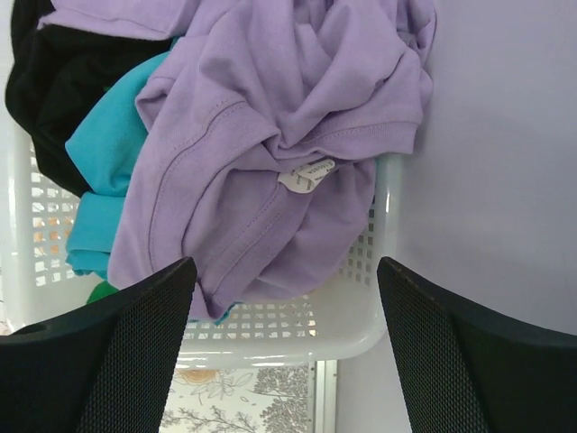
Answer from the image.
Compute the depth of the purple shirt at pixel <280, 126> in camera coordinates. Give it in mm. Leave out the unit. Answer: 180
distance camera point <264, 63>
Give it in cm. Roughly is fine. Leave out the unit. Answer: 17
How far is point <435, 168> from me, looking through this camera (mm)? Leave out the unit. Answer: 219
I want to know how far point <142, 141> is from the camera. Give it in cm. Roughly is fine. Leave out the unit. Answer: 19
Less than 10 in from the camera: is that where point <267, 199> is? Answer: Yes.
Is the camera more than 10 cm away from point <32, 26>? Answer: Yes.
